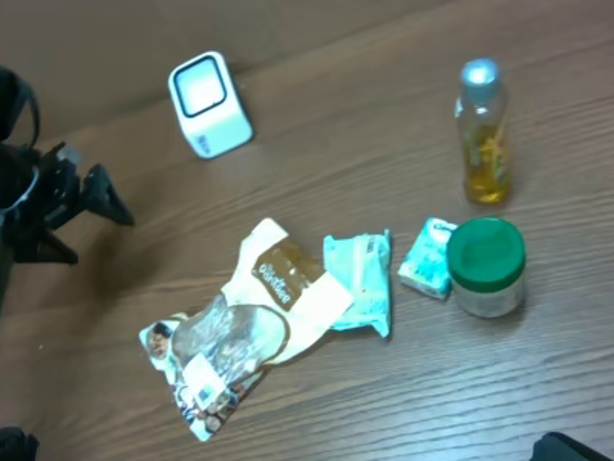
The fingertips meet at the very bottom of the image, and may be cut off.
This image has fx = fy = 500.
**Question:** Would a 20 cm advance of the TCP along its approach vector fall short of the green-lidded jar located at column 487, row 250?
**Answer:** Yes.

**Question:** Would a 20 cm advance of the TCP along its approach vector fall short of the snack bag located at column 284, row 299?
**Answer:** Yes.

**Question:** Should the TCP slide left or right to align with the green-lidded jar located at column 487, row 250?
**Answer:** Right.

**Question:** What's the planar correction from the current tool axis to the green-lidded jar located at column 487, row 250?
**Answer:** Right by 16.5 cm, then down by 8.8 cm.

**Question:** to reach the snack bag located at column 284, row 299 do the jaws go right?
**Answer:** No.

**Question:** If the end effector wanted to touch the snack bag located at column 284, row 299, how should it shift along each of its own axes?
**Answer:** Left by 1.4 cm, then down by 17.6 cm, then forward by 40.4 cm.

